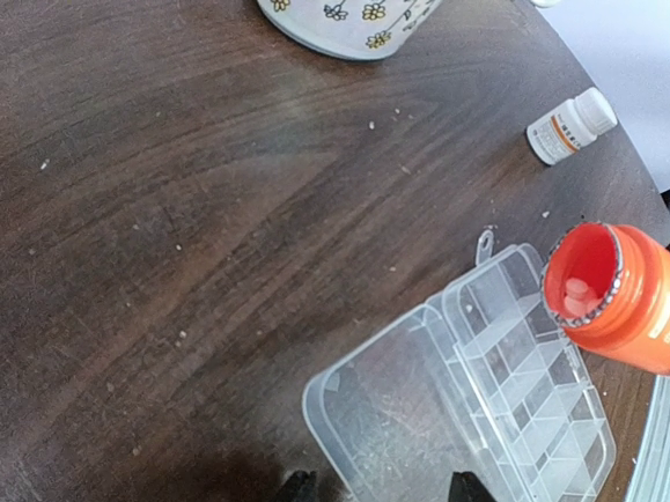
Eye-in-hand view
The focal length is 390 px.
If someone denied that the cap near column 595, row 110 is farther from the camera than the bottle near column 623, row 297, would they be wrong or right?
wrong
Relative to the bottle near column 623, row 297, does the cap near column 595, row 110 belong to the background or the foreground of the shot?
the background
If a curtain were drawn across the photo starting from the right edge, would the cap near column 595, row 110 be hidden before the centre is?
yes
